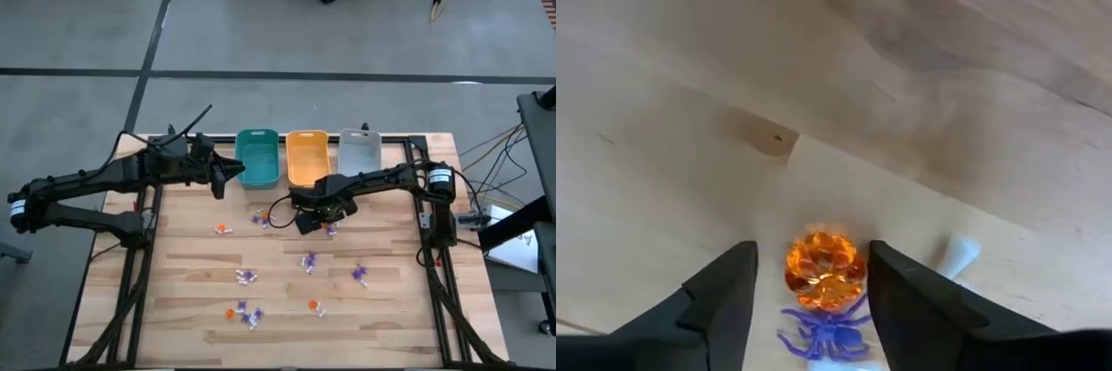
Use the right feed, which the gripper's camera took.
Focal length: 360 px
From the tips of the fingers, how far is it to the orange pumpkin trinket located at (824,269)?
4 millimetres
